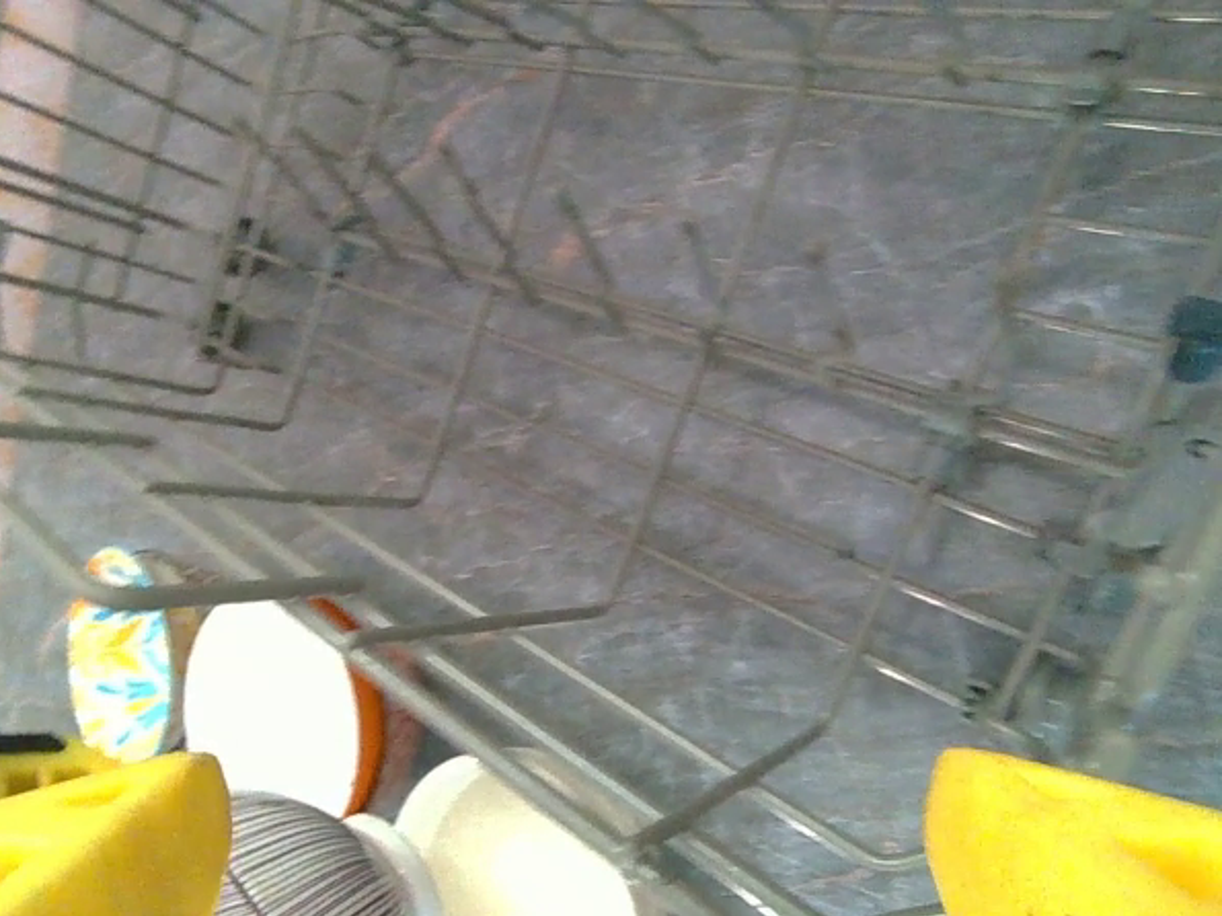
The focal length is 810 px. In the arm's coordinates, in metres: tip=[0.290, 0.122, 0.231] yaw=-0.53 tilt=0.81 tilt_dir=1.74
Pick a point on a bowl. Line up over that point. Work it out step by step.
Bowl: pixel (539, 912)
Spot straight below the gripper: (935, 662)
Error right in the image ≈ -0.155 m
Error up in the image ≈ -0.108 m
Image right, in the arm's axes = (cos(yaw), sin(yaw)) = (cos(-0.53), sin(-0.53)) = (0.863, -0.506)
Image up, in the arm's axes = (-sin(yaw), cos(yaw)) = (0.506, 0.863)
Move = error right × image right + error up × image up = -0.155 × (0.863, -0.506) + (-0.108) × (0.506, 0.863) = (-0.188, -0.015) m
Target = tip + move = (0.290, 0.122) + (-0.188, -0.015) = (0.102, 0.107) m
Length of the move = √((-0.188)² + (-0.015)²) = 0.189 m
Already lined up (within 0.02 m)? 0.189 ≥ 0.02, so no
